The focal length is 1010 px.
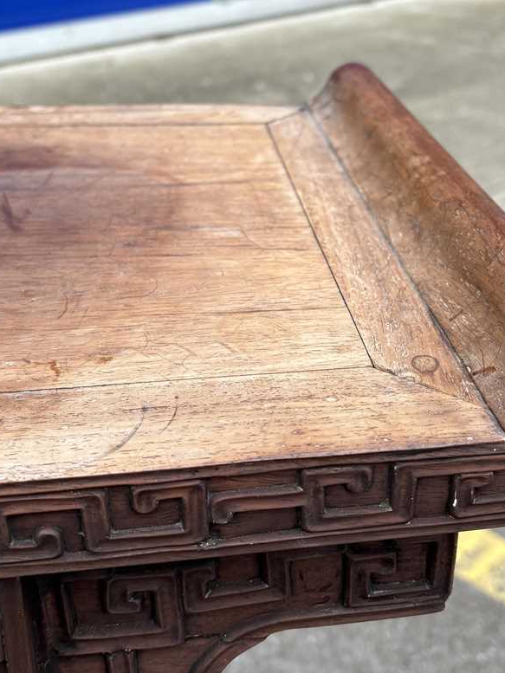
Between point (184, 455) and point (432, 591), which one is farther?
point (432, 591)

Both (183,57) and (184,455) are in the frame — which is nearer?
(184,455)

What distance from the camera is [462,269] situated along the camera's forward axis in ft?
3.09

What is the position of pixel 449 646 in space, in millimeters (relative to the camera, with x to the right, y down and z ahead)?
(395, 617, 2027)

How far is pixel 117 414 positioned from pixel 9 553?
0.12 m

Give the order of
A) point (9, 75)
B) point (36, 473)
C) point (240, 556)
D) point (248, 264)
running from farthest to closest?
1. point (9, 75)
2. point (248, 264)
3. point (240, 556)
4. point (36, 473)

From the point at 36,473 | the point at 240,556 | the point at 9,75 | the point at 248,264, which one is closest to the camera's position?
the point at 36,473

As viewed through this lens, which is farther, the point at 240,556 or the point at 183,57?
the point at 183,57

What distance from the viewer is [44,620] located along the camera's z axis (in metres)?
0.83

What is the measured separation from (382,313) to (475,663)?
129 cm

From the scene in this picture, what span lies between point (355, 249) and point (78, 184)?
1.15 feet

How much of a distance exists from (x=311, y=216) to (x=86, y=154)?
0.33 metres

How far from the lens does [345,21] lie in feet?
21.9

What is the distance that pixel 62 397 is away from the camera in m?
0.77

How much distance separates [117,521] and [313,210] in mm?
527

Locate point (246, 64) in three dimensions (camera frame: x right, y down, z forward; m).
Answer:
(-0.03, -1.52, 5.57)

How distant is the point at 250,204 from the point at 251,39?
528 cm

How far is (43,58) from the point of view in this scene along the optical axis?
5512 millimetres

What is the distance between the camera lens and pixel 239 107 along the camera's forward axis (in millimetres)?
1478

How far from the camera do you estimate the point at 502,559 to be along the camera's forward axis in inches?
88.6

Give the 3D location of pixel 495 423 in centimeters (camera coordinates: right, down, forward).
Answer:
(18, 7, 75)

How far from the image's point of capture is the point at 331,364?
0.82 m

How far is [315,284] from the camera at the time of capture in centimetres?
97
